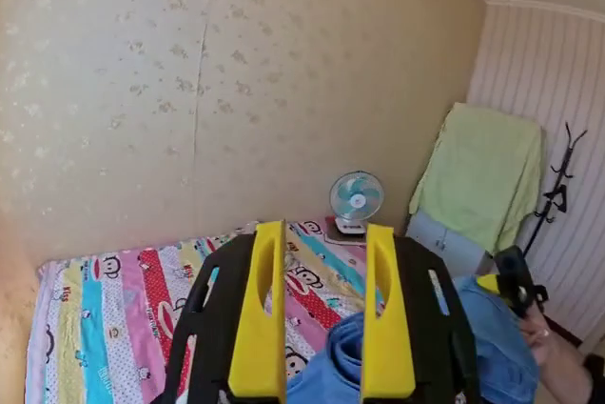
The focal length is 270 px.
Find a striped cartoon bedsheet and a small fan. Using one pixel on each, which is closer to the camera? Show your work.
Striped cartoon bedsheet: at (107, 344), depth ≈ 75.0 cm
Small fan: at (356, 200), depth ≈ 174.8 cm
Compare the depths: 75.0 < 174.8
Answer: striped cartoon bedsheet
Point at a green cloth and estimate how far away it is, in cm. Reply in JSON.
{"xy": [483, 170], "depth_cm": 212.2}
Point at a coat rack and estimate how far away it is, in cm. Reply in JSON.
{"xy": [556, 192], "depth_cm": 185.1}
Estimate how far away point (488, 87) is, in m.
2.265
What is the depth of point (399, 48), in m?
1.676
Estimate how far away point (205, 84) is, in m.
1.107
